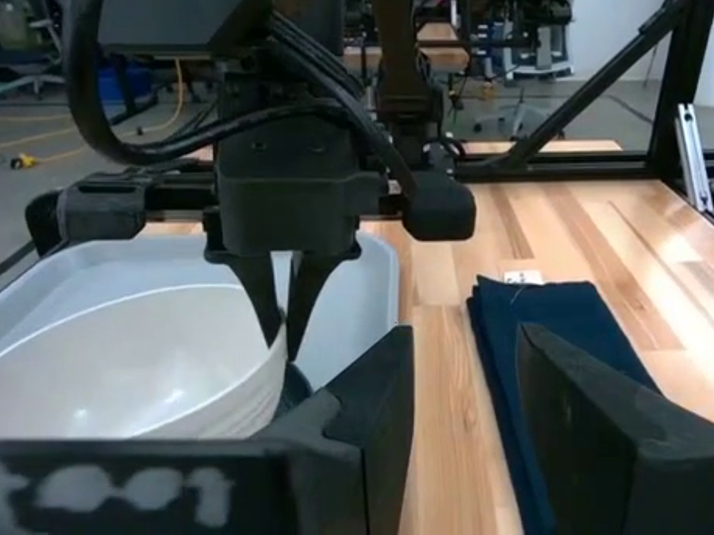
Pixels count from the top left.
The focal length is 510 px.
> What movement along the gripper's own three axes takes its tips to the white bowl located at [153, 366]? Roughly is fine.
left: 179 millimetres, down: 113 millimetres and forward: 173 millimetres
